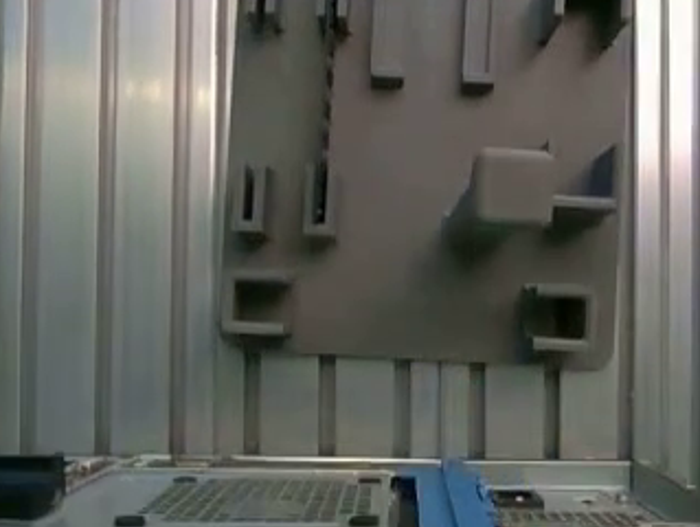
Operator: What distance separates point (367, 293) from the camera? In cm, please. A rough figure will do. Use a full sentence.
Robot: Measured from the camera, point (367, 293) is 45 centimetres away.
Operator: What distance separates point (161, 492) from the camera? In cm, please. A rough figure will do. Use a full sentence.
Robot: Measured from the camera, point (161, 492) is 35 centimetres away.
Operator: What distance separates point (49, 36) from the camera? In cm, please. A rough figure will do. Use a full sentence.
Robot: Measured from the camera, point (49, 36) is 48 centimetres away.
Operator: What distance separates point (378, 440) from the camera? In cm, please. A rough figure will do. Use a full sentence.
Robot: Measured from the camera, point (378, 440) is 45 centimetres away.
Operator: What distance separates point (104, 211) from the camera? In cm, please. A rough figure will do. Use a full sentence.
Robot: Measured from the camera, point (104, 211) is 47 centimetres away.
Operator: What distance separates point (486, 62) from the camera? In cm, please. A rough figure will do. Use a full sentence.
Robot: Measured from the camera, point (486, 62) is 45 centimetres away.
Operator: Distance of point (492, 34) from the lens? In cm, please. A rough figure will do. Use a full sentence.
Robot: As far as I can tell, point (492, 34) is 45 centimetres from the camera.
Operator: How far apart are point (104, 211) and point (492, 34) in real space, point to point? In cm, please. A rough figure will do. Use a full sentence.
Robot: distance from point (104, 211) to point (492, 34) is roughly 22 centimetres
